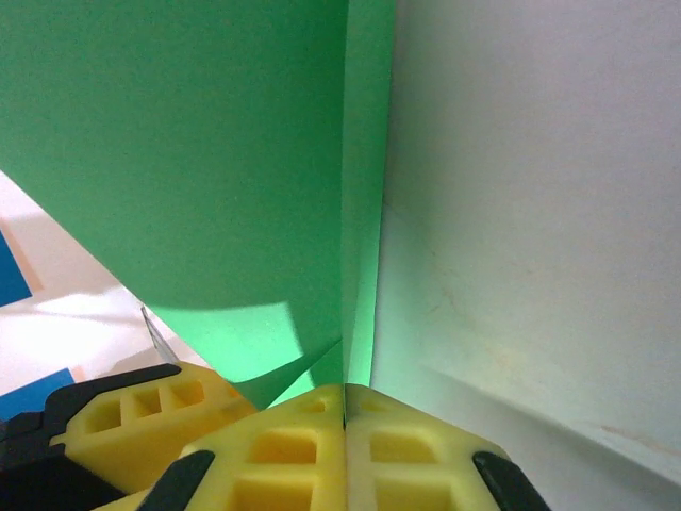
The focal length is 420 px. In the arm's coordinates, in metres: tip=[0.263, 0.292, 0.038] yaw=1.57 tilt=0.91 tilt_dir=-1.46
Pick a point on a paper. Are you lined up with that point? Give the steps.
Paper: pixel (202, 141)
Going straight down, the gripper lands at: (427, 351)
Error right in the image ≈ -0.048 m
Error up in the image ≈ 0.049 m
Image right, in the arm's axes = (cos(yaw), sin(yaw)) = (cos(1.57), sin(1.57)) = (0.001, 1.000)
Image up, in the arm's axes = (-sin(yaw), cos(yaw)) = (-1.000, 0.001)
Move = error right × image right + error up × image up = -0.048 × (0.001, 1.000) + 0.049 × (-1.000, 0.001) = (-0.049, -0.048) m
Goal = tip + move = (0.263, 0.292) + (-0.049, -0.048) = (0.214, 0.244) m
Distance to move = √((-0.049)² + (-0.048)²) = 0.069 m
Lined up (within 0.02 m)? 0.069 ≥ 0.02, so no
